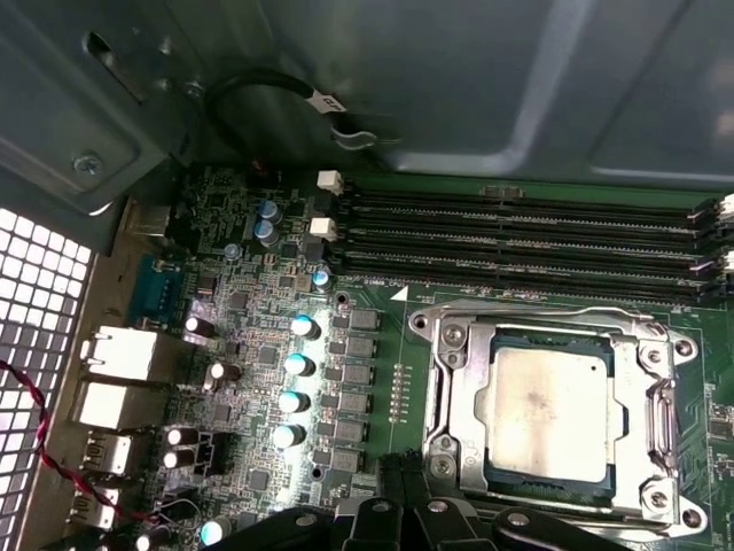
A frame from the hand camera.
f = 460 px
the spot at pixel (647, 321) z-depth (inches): 6
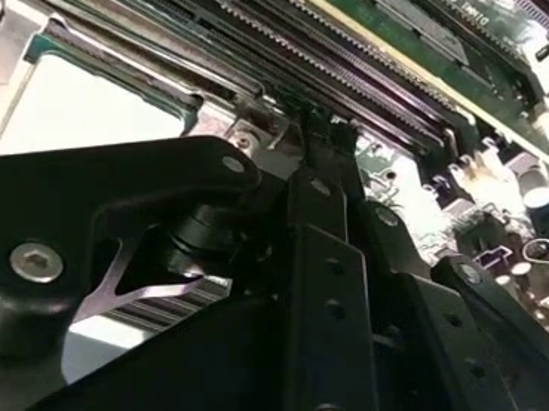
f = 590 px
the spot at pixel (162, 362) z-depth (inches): 3
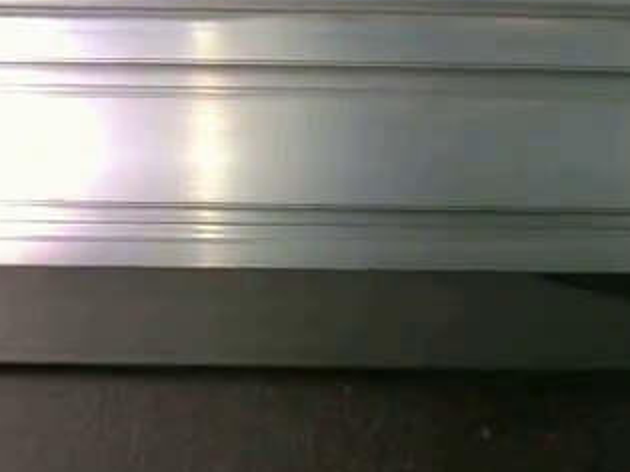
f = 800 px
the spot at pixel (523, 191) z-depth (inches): 9
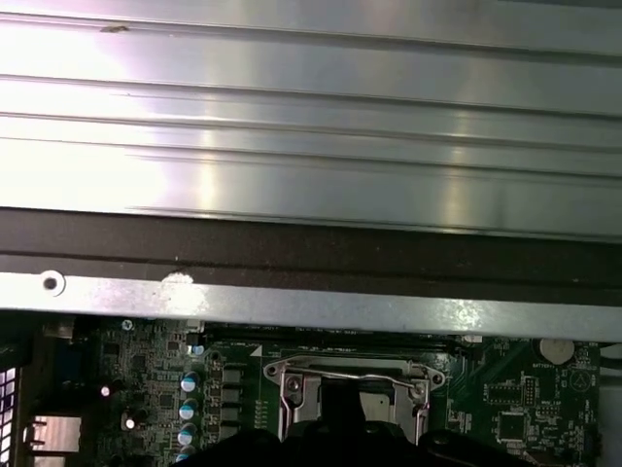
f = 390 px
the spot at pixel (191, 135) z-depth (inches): 10
